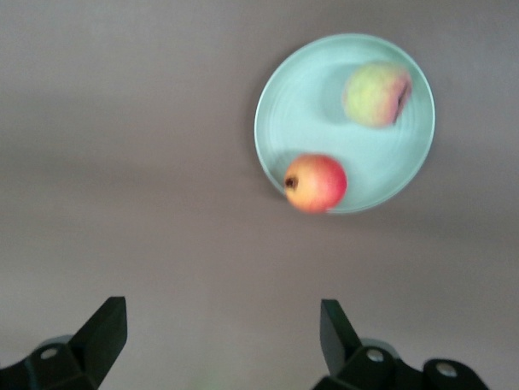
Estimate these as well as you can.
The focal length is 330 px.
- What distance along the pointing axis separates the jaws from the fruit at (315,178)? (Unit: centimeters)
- 25.1 cm.
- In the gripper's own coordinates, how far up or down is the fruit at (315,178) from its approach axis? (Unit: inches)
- Up 1.6 in.
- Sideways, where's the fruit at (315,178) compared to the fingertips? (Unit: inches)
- Right 3.8 in.
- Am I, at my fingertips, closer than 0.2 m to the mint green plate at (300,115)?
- No.
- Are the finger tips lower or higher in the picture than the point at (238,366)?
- Higher.
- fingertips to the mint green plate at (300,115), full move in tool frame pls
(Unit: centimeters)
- Right 8.3 cm, up 12.0 cm, forward 29.2 cm.
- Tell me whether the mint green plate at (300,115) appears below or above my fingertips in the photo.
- Above.
